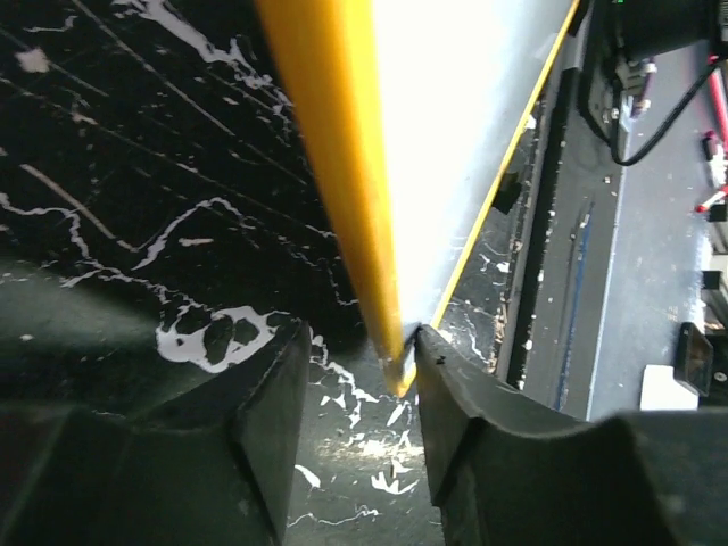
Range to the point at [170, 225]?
The camera sees the point at [170, 225] at a depth of 14.6 cm.
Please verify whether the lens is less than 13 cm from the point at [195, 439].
Yes.
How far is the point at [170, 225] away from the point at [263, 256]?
Taking depth into account, the point at [170, 225] and the point at [263, 256] are 3.6 cm apart.
